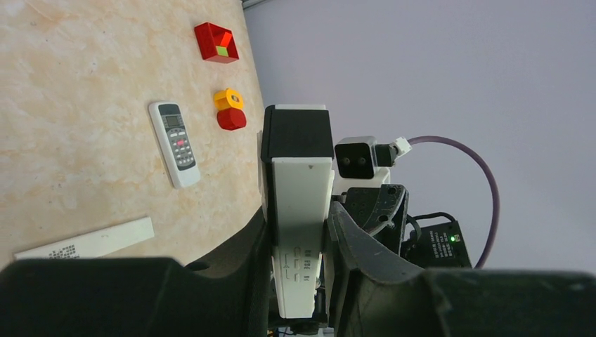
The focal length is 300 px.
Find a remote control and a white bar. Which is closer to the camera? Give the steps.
Remote control: pixel (164, 110), depth ~ 45.1 cm
White bar: pixel (100, 242), depth ~ 33.6 cm
Depths: 33.6 < 45.1
Closer to the camera: white bar
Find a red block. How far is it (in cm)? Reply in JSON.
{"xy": [209, 31], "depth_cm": 58.8}
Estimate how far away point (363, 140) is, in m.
0.317
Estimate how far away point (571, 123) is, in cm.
67.1
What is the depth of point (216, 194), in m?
0.561
